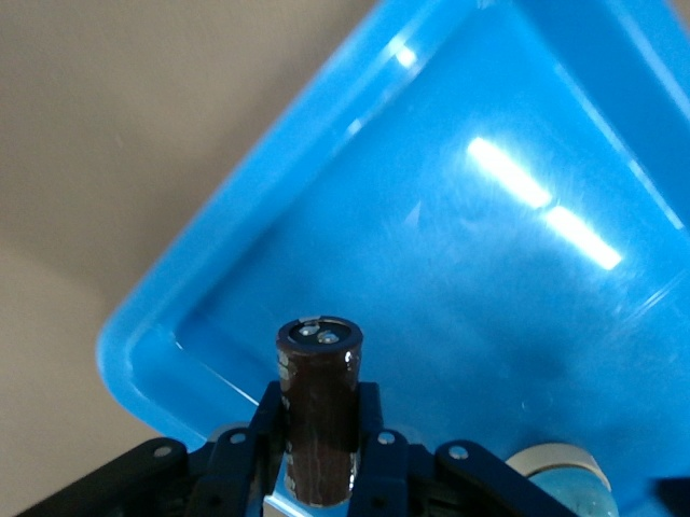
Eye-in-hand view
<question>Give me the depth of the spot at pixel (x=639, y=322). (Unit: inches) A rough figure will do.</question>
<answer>Around 8 inches.</answer>
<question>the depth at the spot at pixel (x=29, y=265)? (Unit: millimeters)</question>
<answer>Around 199 millimeters.</answer>
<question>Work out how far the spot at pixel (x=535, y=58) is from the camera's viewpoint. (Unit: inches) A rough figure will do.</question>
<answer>Around 6 inches.</answer>
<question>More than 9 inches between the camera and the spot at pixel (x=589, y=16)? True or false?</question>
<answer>False.</answer>
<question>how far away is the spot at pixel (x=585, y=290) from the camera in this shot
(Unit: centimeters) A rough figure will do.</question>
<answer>Around 20 centimeters.</answer>
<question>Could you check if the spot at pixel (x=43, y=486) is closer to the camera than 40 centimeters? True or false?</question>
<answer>True.</answer>
